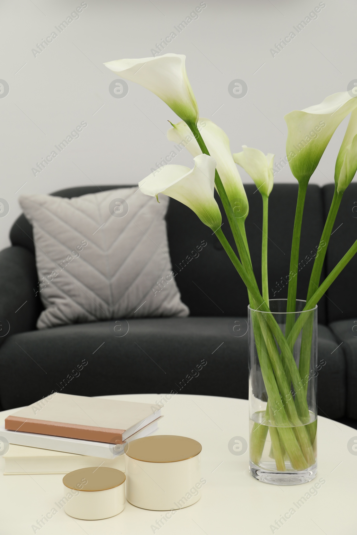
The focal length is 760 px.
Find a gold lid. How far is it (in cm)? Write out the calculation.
Position in the image: (162, 449)
Edges: (124, 450), (201, 448)
Size in pixels = √((201 − 124)² + (450 − 448)²) = 77 px
True size ≈ 10.9 cm
Distance from the camera = focal length × true size / size in pixels = 760 × 10.9 / 77 = 107.6 cm
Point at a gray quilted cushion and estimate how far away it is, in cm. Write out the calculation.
Position in the image: (102, 256)
Edges: (21, 205), (188, 309)
Size in pixels = √((188 − 21)² + (309 − 205)²) = 197 px
True size ≈ 58.2 cm
Distance from the camera = focal length × true size / size in pixels = 760 × 58.2 / 197 = 224.5 cm
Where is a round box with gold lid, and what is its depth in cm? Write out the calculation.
Position in the image: (162, 472)
Edges: (126, 478), (199, 467)
Size in pixels = √((199 − 126)² + (478 − 467)²) = 74 px
True size ≈ 10.1 cm
Distance from the camera = focal length × true size / size in pixels = 760 × 10.1 / 74 = 103.7 cm
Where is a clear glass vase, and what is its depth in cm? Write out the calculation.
Position in the image: (283, 394)
Edges: (283, 299), (283, 483)
Size in pixels = 483 − 299 = 184 px
True size ≈ 26.4 cm
Distance from the camera = focal length × true size / size in pixels = 760 × 26.4 / 184 = 109.0 cm
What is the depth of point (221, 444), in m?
1.242
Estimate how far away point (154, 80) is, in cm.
99.8
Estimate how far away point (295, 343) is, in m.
1.083
